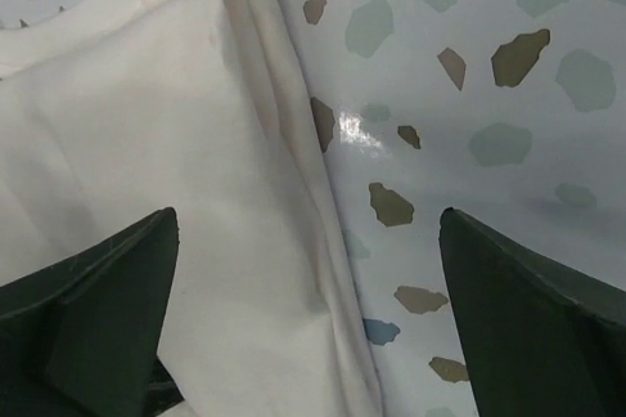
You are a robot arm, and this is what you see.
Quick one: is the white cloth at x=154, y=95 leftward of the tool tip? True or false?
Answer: True.
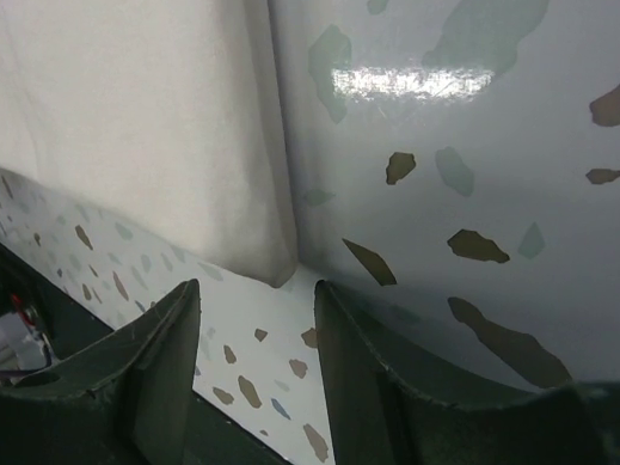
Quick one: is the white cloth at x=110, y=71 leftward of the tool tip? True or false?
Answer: True.
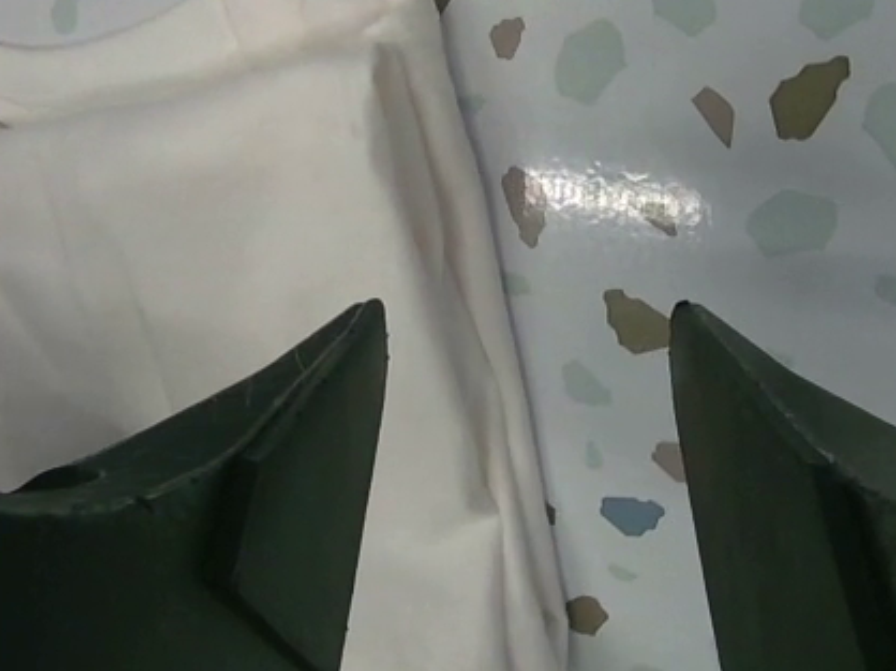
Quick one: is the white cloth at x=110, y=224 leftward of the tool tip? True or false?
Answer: True.
